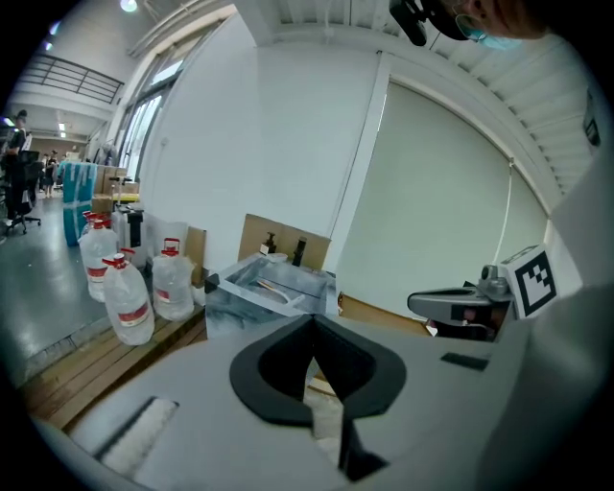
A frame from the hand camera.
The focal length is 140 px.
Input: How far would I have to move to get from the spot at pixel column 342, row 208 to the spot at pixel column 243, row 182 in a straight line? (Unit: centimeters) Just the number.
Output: 70.1
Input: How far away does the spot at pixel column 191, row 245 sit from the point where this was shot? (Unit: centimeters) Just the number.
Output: 101.0
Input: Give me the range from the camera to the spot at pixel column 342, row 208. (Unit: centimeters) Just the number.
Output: 84.9
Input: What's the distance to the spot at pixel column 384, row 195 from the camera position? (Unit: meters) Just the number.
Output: 0.963
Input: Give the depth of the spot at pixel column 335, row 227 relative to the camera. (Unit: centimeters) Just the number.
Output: 87.4
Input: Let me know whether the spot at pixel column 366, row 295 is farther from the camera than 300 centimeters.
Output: no
